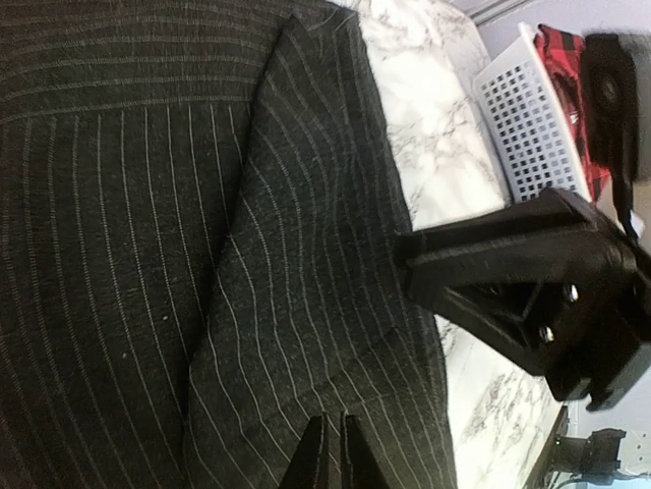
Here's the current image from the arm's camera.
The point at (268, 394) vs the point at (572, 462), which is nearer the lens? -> point at (268, 394)
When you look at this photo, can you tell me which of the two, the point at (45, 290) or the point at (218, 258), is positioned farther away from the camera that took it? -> point at (218, 258)
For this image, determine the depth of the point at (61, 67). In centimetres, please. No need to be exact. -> 11
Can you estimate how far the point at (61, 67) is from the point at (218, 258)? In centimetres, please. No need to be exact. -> 12
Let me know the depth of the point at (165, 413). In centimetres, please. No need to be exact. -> 13
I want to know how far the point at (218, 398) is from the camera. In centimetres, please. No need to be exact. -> 14
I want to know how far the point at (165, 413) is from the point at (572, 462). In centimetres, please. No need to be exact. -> 59
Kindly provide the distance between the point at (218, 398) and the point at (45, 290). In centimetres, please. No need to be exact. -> 9
